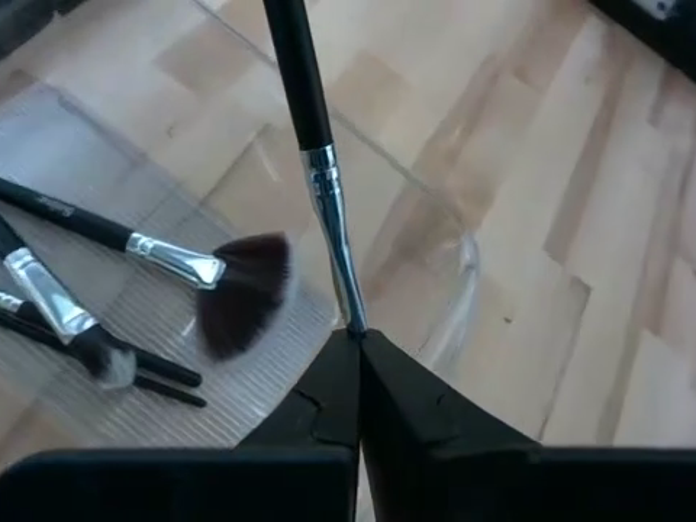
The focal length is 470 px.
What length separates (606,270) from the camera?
13.31 inches

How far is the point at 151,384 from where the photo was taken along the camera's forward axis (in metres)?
0.20

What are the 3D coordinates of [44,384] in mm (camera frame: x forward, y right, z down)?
(189, -130, 53)

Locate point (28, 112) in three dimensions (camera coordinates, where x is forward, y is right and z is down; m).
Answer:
(0.227, -0.164, -0.076)

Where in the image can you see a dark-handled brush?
(308, 108)

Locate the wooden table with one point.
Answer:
(630,248)

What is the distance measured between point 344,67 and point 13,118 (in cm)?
20.0

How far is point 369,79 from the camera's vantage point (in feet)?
1.06

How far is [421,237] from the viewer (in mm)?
291

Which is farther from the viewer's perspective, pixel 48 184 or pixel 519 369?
pixel 519 369

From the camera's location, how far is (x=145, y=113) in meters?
0.25

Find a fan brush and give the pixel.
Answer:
(179, 264)

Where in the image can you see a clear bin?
(461, 268)

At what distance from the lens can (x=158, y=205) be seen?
236 millimetres

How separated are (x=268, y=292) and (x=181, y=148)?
0.317 ft

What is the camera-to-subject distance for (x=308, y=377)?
0.08 metres

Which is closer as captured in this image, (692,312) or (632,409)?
(632,409)

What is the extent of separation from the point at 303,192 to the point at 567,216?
0.19 m

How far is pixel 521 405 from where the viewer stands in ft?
0.90

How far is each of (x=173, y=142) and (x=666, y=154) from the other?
396 mm

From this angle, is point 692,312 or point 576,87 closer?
point 692,312
